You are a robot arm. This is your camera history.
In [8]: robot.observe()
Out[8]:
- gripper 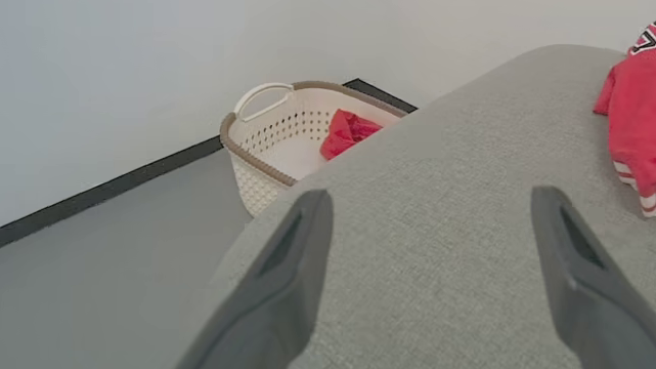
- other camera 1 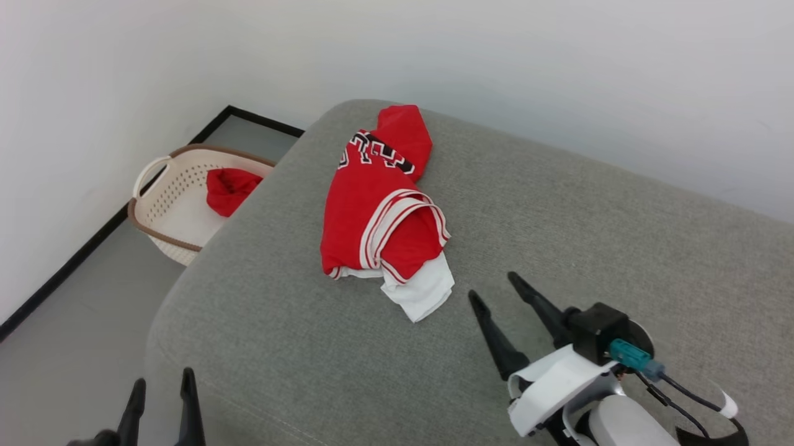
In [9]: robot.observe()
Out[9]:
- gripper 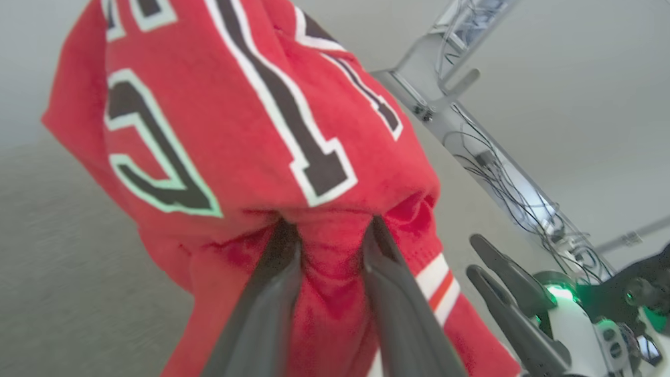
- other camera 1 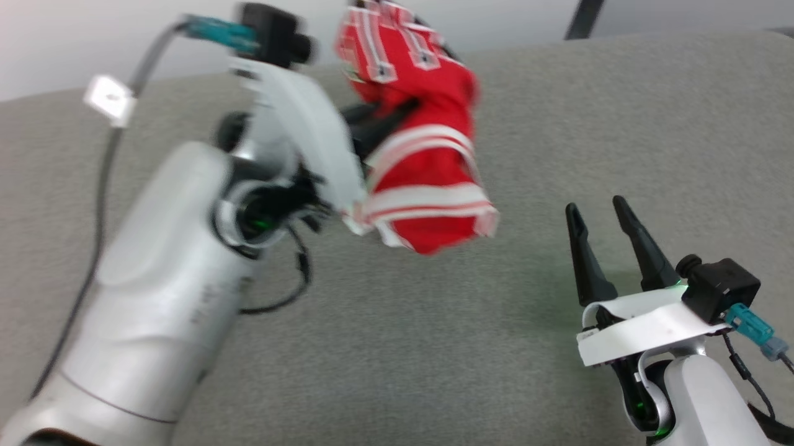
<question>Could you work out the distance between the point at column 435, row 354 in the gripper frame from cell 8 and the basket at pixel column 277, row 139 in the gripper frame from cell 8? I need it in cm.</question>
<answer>From the point at column 435, row 354 in the gripper frame from cell 8 to the basket at pixel column 277, row 139 in the gripper frame from cell 8 it is 61.0 cm.</answer>
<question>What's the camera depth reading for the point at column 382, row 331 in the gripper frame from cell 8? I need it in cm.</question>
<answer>Measured from the camera, the point at column 382, row 331 in the gripper frame from cell 8 is 24.4 cm away.</answer>
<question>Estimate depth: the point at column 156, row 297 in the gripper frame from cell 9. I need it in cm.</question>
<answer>From the lens, the point at column 156, row 297 in the gripper frame from cell 9 is about 24.3 cm away.</answer>
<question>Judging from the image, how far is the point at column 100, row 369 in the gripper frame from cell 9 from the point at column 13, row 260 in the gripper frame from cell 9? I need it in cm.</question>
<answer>The distance separating the point at column 100, row 369 in the gripper frame from cell 9 and the point at column 13, row 260 in the gripper frame from cell 9 is roughly 9.3 cm.</answer>
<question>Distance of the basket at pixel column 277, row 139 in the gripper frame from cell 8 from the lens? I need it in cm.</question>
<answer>From where the picture was taken, the basket at pixel column 277, row 139 in the gripper frame from cell 8 is about 81.0 cm away.</answer>
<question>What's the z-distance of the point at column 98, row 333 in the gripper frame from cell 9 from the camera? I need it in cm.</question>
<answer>From where the picture was taken, the point at column 98, row 333 in the gripper frame from cell 9 is about 21.5 cm away.</answer>
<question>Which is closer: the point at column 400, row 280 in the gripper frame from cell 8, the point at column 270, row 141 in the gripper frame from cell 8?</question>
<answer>When the point at column 400, row 280 in the gripper frame from cell 8 and the point at column 270, row 141 in the gripper frame from cell 8 are compared by distance to the camera, the closer is the point at column 400, row 280 in the gripper frame from cell 8.</answer>
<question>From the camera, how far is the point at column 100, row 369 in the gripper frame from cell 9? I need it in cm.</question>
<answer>The depth of the point at column 100, row 369 in the gripper frame from cell 9 is 20.7 cm.</answer>
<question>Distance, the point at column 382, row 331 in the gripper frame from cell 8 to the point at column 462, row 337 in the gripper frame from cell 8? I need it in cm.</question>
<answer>Straight-line distance, the point at column 382, row 331 in the gripper frame from cell 8 to the point at column 462, row 337 in the gripper frame from cell 8: 3.7 cm.</answer>
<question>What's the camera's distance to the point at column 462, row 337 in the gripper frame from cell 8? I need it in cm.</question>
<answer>From the look of it, the point at column 462, row 337 in the gripper frame from cell 8 is 23.5 cm from the camera.</answer>
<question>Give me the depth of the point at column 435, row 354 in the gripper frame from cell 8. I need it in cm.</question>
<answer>The range from the camera to the point at column 435, row 354 in the gripper frame from cell 8 is 23.1 cm.</answer>
